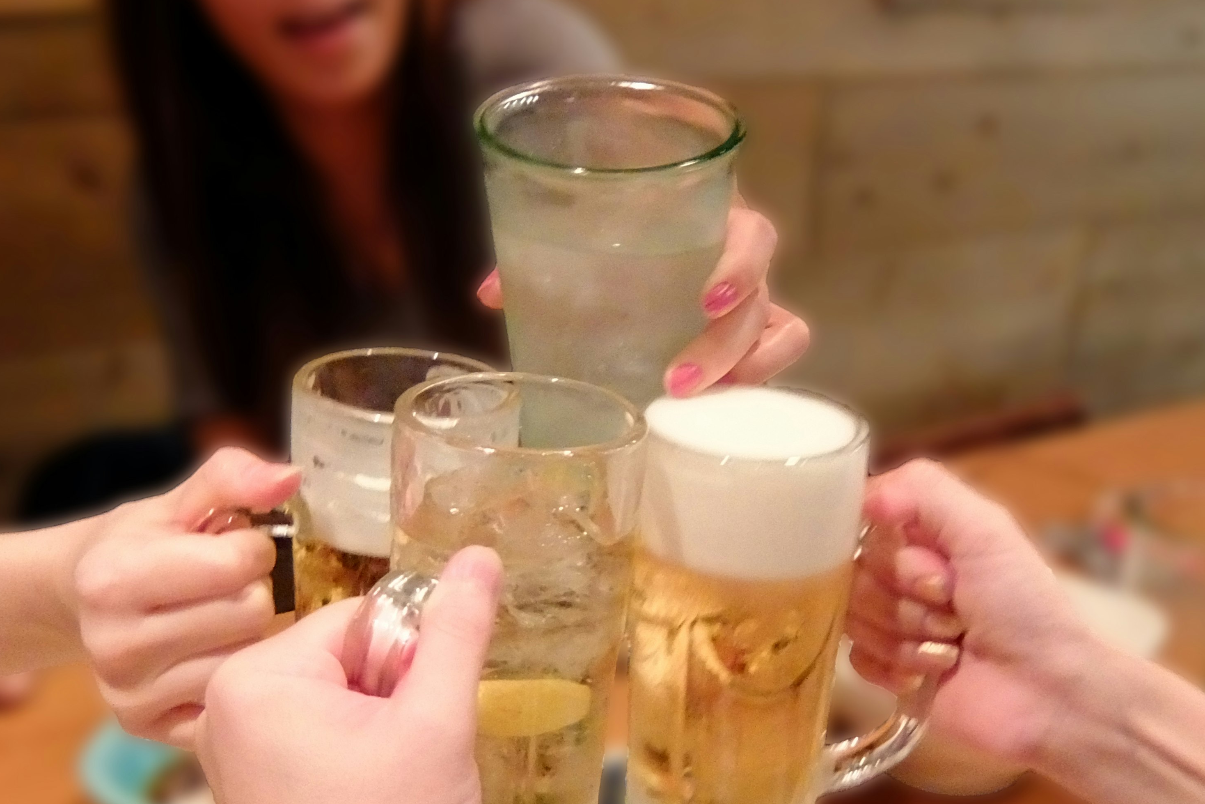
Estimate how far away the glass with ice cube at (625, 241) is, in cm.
61.5
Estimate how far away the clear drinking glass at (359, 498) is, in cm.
61.9
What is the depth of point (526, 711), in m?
0.587
